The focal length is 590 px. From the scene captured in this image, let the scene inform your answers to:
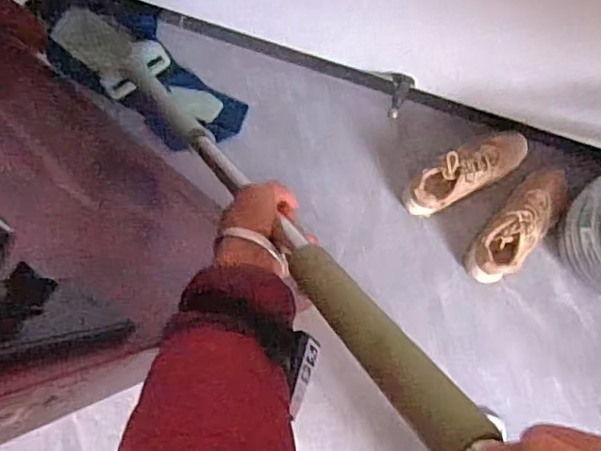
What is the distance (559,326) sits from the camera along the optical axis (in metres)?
1.10

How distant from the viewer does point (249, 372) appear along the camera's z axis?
379mm

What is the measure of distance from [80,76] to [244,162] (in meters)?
0.43

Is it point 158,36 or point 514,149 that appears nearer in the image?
point 514,149

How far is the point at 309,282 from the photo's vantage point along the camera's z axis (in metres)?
0.42

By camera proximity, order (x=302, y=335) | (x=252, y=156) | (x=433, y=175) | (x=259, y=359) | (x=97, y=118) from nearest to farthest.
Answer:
(x=259, y=359) → (x=302, y=335) → (x=433, y=175) → (x=252, y=156) → (x=97, y=118)

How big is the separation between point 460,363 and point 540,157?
1.385 ft

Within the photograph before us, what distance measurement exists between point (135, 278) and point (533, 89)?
2.350 ft

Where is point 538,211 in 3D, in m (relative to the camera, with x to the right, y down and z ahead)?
(0.429, -0.025, 1.039)

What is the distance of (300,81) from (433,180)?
0.35 meters

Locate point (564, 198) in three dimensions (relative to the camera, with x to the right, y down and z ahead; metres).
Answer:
(0.488, -0.050, 1.063)

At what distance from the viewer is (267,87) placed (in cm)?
120.9

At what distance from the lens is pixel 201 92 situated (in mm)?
1260

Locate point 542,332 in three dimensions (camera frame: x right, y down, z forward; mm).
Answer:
(469, 207, 1107)

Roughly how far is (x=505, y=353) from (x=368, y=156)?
1.546 feet

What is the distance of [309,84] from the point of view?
1.19 meters

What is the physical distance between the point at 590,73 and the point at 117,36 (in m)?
0.94

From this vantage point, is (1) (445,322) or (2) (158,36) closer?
(1) (445,322)

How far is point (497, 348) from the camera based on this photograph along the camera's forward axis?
3.680 feet

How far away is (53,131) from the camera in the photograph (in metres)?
1.30

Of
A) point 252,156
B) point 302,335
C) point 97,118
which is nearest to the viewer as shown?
point 302,335

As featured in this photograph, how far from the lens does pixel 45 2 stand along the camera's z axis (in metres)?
1.23
